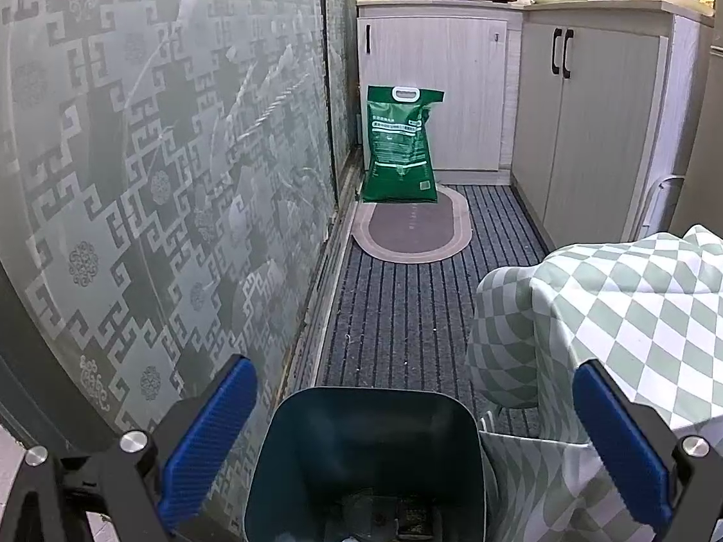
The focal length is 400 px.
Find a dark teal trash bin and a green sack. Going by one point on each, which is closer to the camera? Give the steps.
Dark teal trash bin: pixel (338, 459), depth: about 47.8 cm
Green sack: pixel (399, 112), depth: about 134.2 cm
Depths: 47.8 < 134.2
Closer to the camera: dark teal trash bin
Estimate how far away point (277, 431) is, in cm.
38.3
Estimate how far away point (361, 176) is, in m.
1.460
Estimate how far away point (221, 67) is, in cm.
36.7
